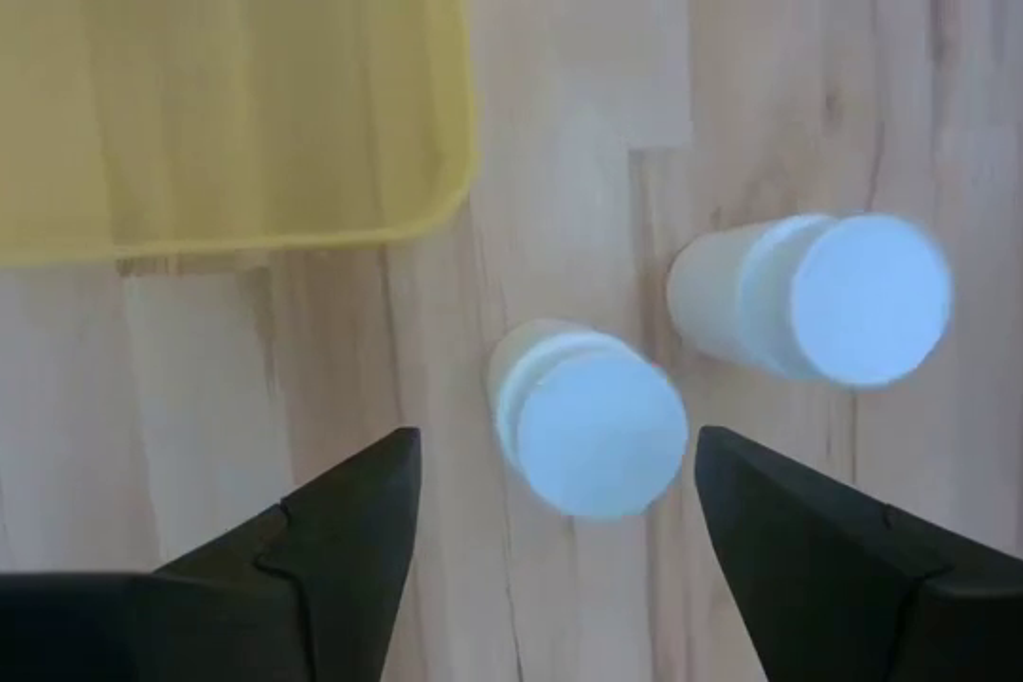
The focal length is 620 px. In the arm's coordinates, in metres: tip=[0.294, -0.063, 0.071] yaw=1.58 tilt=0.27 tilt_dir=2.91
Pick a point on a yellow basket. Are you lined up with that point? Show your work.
Yellow basket: pixel (124, 129)
Where the gripper would land: (552, 431)
Error right in the image ~ -0.115 m
Error up in the image ~ 0.074 m
Image right, in the arm's axes = (cos(yaw), sin(yaw)) = (cos(1.58), sin(1.58)) = (-0.009, 1.000)
Image up, in the arm's axes = (-sin(yaw), cos(yaw)) = (-1.000, -0.009)
Move = error right * image right + error up * image up = -0.115 * (-0.009, 1.000) + 0.074 * (-1.000, -0.009) = (-0.073, -0.116) m
Goal = tip + move = (0.294, -0.063) + (-0.073, -0.116) = (0.221, -0.179) m
Distance to move = sqrt((-0.073)**2 + (-0.116)**2) = 0.137 m
Lined up (within 0.02 m)? 0.137 >= 0.02, so no
